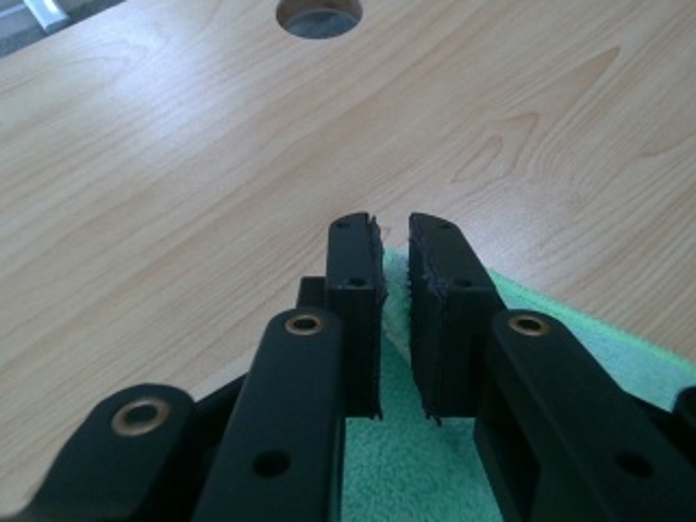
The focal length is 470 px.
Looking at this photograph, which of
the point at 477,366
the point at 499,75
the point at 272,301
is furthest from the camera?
the point at 499,75

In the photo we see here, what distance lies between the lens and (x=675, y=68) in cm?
24.1

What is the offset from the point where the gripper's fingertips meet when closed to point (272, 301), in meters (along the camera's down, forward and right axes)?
(0.014, 0.073, -0.042)

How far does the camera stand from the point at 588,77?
23.9cm

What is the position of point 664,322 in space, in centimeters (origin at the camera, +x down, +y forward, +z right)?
(2.4, 17.6, 12.0)

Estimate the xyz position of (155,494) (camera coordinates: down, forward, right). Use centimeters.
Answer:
(2.6, 5.2, -2.1)

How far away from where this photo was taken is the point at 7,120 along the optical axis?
0.235 metres

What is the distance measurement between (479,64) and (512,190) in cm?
8.2

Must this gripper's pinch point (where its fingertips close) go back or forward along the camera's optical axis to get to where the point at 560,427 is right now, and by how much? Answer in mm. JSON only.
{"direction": "back", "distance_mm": 56}

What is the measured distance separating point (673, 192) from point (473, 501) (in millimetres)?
162

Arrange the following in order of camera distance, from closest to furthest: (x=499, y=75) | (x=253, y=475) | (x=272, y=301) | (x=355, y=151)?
(x=253, y=475) → (x=272, y=301) → (x=355, y=151) → (x=499, y=75)

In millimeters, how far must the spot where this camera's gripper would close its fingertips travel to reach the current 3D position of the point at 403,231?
88

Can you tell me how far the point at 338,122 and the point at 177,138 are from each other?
0.252 ft

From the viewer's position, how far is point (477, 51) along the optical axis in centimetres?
25.0

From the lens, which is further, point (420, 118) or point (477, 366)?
point (420, 118)

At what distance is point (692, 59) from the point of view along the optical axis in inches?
9.60

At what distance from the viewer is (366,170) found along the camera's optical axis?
214 millimetres

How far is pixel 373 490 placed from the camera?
5.43 inches

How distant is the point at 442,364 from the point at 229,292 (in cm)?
12.0

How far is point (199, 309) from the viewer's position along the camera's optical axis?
0.603ft

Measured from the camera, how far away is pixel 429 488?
0.140 metres

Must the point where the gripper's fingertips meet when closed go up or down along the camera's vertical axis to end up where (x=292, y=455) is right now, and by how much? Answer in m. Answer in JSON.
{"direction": "down", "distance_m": 0.020}

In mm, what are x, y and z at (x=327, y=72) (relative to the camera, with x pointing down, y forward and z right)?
(-98, 245, -11)

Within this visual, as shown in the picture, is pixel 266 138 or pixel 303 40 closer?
pixel 266 138

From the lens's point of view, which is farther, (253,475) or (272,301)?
(272,301)

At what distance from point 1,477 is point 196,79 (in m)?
0.191

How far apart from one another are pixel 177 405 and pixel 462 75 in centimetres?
22.8
